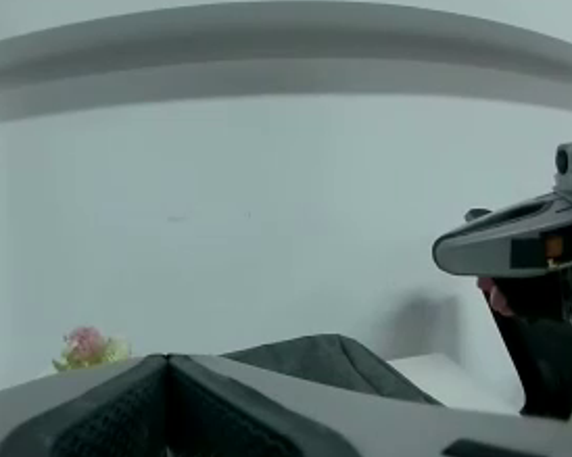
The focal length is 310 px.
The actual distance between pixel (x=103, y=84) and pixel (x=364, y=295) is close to 33 in.
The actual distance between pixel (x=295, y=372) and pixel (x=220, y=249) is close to 14 in.
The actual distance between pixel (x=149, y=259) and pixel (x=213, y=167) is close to 11 in.
